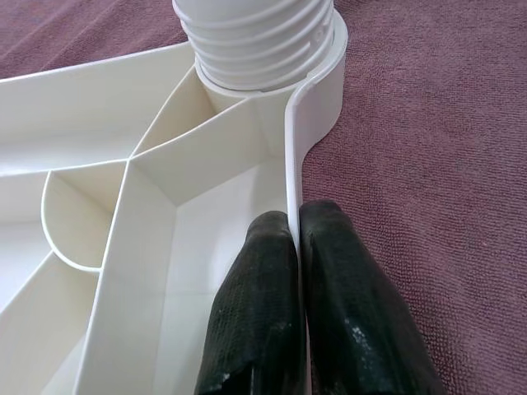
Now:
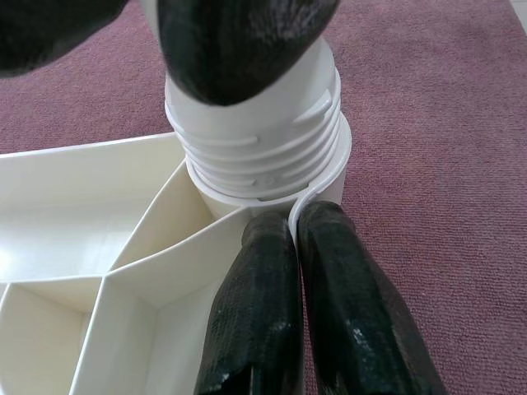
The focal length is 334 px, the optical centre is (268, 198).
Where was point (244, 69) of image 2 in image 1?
moved
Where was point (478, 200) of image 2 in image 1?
out of view
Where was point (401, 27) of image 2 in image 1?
out of view
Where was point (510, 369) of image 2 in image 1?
out of view
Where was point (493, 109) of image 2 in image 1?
out of view
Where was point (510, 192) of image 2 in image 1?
out of view
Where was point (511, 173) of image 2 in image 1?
out of view
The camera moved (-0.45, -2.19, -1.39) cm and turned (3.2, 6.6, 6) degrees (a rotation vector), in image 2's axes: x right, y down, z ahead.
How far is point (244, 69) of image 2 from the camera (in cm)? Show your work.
Match in image 1: it moved, so can't triangulate
Depth by eye: about 6.9 cm
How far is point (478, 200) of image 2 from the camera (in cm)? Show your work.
Match in image 1: out of view, so can't triangulate
Depth by eye: about 16.3 cm
